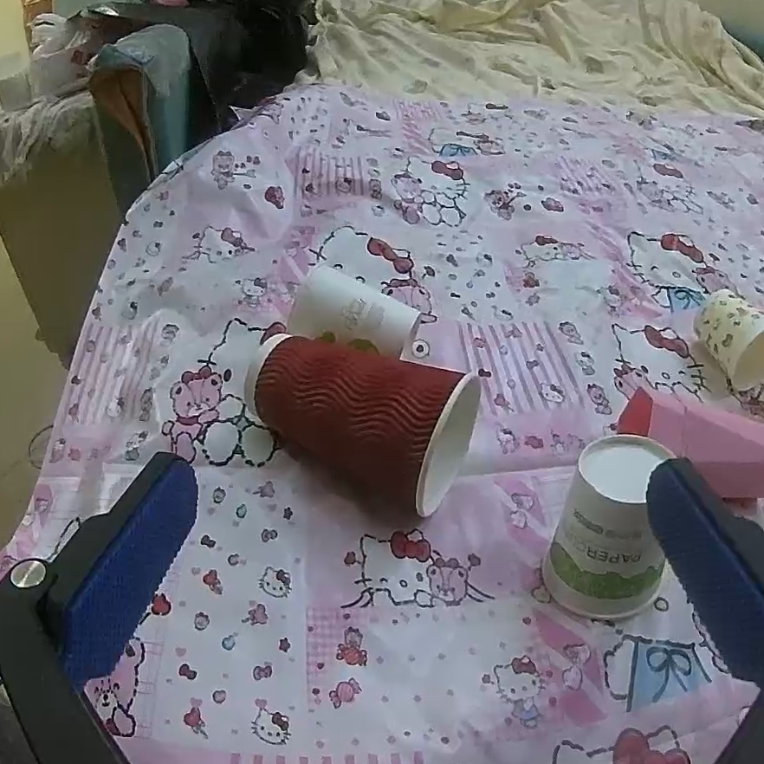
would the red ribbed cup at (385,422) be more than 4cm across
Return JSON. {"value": true}
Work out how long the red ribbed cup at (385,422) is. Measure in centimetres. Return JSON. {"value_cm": 13.6}
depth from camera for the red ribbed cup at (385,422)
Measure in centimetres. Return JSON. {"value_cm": 26.8}
